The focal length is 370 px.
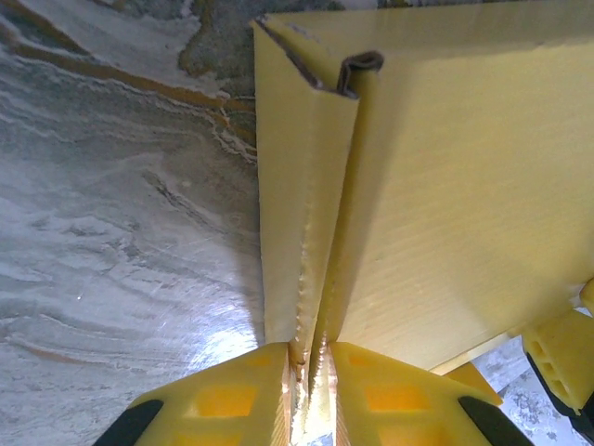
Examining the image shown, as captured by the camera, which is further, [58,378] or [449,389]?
[58,378]

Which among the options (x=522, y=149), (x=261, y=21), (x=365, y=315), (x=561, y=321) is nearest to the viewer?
(x=261, y=21)

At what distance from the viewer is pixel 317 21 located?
0.204 feet

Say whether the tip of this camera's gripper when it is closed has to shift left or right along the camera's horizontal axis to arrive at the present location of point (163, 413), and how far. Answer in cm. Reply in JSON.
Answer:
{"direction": "left", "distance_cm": 2.4}

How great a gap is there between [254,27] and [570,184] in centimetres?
10.9

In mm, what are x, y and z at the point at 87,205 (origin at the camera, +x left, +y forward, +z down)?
(43, 72, -4)

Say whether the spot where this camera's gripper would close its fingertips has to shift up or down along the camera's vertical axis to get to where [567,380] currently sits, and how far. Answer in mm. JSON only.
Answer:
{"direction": "down", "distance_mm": 56}

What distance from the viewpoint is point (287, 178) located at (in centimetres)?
6.8

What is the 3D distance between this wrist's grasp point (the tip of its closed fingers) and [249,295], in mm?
31

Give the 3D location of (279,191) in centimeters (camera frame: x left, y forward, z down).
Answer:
(0.4, 7.4, -0.6)

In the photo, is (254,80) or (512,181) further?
(512,181)

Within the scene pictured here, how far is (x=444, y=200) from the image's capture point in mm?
90

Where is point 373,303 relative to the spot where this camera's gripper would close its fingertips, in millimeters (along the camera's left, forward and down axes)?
(-21, 19, -11)

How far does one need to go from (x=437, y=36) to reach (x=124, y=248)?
0.08 m

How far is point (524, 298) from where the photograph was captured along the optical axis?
0.18 meters

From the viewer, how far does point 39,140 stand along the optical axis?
0.06 meters

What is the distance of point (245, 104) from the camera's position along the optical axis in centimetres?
7.3

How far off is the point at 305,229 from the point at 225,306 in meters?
0.06

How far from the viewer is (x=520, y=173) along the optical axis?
0.319 feet

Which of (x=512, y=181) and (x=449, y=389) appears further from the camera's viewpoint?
(x=512, y=181)

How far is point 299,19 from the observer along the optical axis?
0.06 metres

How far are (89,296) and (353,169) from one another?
7.0cm

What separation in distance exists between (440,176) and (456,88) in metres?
0.02

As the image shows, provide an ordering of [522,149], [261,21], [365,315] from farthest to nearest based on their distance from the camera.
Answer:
[365,315]
[522,149]
[261,21]

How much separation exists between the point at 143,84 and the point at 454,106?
56 millimetres

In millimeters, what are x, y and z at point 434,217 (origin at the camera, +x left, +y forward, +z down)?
(-34, 93, -1)

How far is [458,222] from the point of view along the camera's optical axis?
10.1 centimetres
